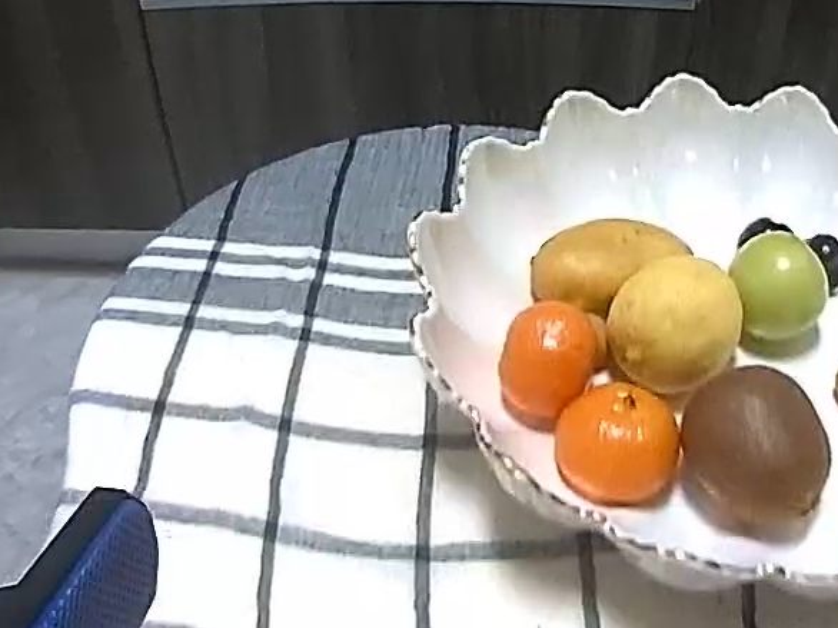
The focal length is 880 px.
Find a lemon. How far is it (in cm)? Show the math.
Pixel: (674, 324)
Edge pixels: (614, 296), (736, 352)
Apparent size = √((736 − 614)² + (352 − 296)²) = 134 px
Physical size ≈ 5.5 cm
Distance from the camera = focal length × physical size / apparent size = 880 × 5.5 / 134 = 36.1 cm
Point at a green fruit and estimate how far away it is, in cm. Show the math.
Pixel: (777, 283)
Edge pixels: (767, 234), (794, 341)
Apparent size = √((794 − 767)² + (341 − 234)²) = 110 px
Physical size ≈ 4.9 cm
Distance from the camera = focal length × physical size / apparent size = 880 × 4.9 / 110 = 39.2 cm
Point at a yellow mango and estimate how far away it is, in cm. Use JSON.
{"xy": [605, 266], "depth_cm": 38.4}
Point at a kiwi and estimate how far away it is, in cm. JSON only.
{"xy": [755, 448], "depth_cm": 29.8}
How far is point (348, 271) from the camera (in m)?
0.442
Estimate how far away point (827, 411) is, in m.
0.365
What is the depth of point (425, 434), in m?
0.365
